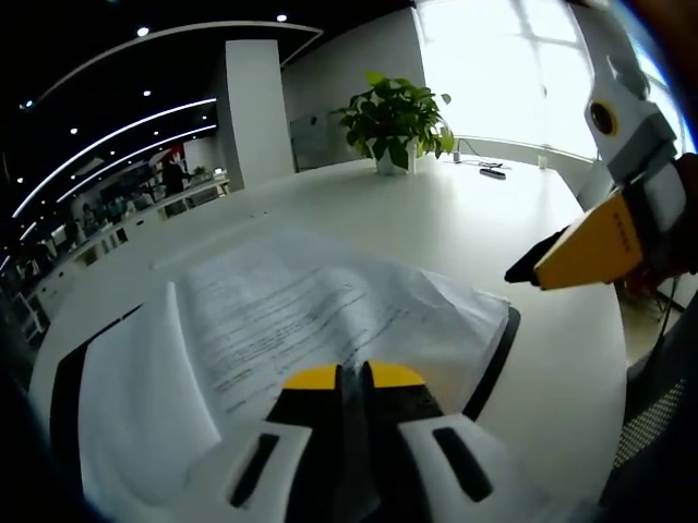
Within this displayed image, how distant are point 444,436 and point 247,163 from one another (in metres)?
2.858

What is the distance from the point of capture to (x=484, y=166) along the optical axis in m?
0.864

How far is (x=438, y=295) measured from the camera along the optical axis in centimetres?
15.8

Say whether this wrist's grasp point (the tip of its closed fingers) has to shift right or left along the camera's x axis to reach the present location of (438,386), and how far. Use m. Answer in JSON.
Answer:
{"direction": "right", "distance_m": 0.041}

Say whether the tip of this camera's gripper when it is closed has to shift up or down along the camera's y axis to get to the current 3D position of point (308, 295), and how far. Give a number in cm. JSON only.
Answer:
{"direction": "up", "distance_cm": 3.0}

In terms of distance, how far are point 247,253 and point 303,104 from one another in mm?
3668

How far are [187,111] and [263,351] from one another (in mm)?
6645

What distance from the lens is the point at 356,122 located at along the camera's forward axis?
0.653m

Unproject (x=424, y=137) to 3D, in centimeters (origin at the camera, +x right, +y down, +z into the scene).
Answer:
(23.5, -39.7, 63.7)

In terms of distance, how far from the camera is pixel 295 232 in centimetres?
32.1

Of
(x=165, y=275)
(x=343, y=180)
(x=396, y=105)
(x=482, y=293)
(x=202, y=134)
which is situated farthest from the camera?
(x=202, y=134)

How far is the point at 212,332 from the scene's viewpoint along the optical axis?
0.482 ft

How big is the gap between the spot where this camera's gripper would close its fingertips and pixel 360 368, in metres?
0.002

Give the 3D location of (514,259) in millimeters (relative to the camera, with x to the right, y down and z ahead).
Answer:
(178, -1, 206)

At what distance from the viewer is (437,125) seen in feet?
1.977

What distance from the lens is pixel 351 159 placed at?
2.806m

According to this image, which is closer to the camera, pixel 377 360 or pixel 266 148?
pixel 377 360

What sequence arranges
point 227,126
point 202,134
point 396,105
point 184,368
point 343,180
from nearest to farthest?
point 184,368 → point 396,105 → point 343,180 → point 227,126 → point 202,134

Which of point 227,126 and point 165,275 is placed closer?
point 165,275

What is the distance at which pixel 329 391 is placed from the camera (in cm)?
8.1

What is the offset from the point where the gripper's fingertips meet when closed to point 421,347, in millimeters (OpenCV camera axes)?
(37, -9, 7)

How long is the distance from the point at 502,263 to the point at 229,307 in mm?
266

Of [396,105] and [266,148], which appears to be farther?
[266,148]

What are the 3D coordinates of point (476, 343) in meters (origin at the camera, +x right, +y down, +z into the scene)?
(0.075, 0.050, 0.117)

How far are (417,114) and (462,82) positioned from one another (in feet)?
5.983

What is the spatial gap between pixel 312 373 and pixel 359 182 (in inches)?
23.75

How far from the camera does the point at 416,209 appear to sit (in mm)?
368
